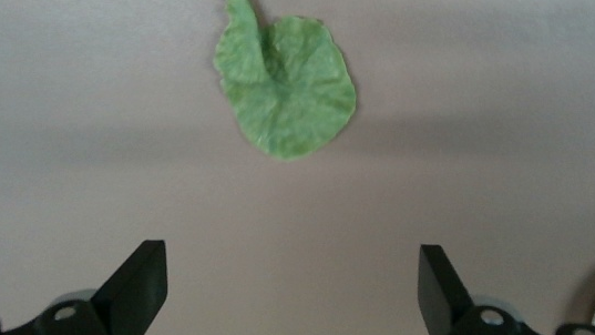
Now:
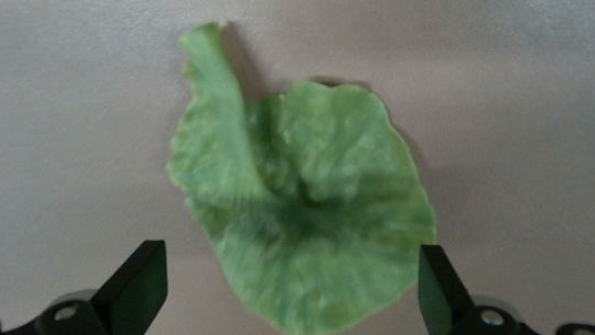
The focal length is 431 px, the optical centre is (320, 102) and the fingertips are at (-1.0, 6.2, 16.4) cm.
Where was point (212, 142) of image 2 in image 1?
[239, 46]
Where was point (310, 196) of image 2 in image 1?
[289, 80]
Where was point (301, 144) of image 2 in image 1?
[285, 50]
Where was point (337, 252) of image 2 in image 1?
[303, 112]
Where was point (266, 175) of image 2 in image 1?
[266, 67]
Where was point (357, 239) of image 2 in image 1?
[314, 104]
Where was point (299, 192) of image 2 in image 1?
[284, 77]
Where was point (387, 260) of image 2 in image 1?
[329, 115]
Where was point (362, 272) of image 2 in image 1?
[316, 123]
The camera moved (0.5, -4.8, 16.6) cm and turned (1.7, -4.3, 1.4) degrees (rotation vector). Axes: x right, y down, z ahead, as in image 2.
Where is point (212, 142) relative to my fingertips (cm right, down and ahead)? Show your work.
Same point in image 1: (239, 46)
Lens distortion: small
Without the rotation = (239, 46) rotated by (-1.7, 4.3, -1.4) degrees = (271, 61)
Parallax in y = 61 - 142 = -81 px
Pixels from centre = 61 - 102 = -41 px
Depth = (focal length * move down - pixels from centre * move ahead) / parallax = (431 * (-4.8) - (-41) * 16.6) / (-81) = (-2068.8 - (-680.6)) / (-81) = -1388.2 / (-81) = 17.1 cm
Right of the camera = (x - centre x) * depth / focal length = (212 - 320) * 17.1 / 431 = -4.3 cm
Down from the camera = (y - centre y) * depth / focal length = (142 - 102) * 17.1 / 431 = 1.6 cm
Offset = (right, down, depth) - fingertips = (-4.3, 1.6, 17.1) - (-1.0, 6.2, 16.4) = (-3.3, -4.6, 0.7) cm
If I closed now, would that point be between the fingertips? no
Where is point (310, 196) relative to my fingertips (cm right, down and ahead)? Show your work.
Same point in image 1: (289, 80)
Lens distortion: small
Without the rotation = (289, 80) rotated by (-1.7, 4.3, -1.4) degrees = (321, 93)
Parallax in y = 93 - 196 = -103 px
Pixels from centre = 93 - 102 = -9 px
Depth = (focal length * move down - pixels from centre * move ahead) / parallax = (431 * (-4.8) - (-9) * 16.6) / (-103) = (-2068.8 - (-149.4)) / (-103) = -1919.4 / (-103) = 18.6 cm
Right of the camera = (x - centre x) * depth / focal length = (310 - 320) * 18.6 / 431 = -0.4 cm
Down from the camera = (y - centre y) * depth / focal length = (196 - 102) * 18.6 / 431 = 4.1 cm
Offset = (right, down, depth) - fingertips = (-0.4, 4.1, 18.6) - (-1.0, 6.2, 16.4) = (0.6, -2.1, 2.2) cm
If I closed now, would that point be between the fingertips? no
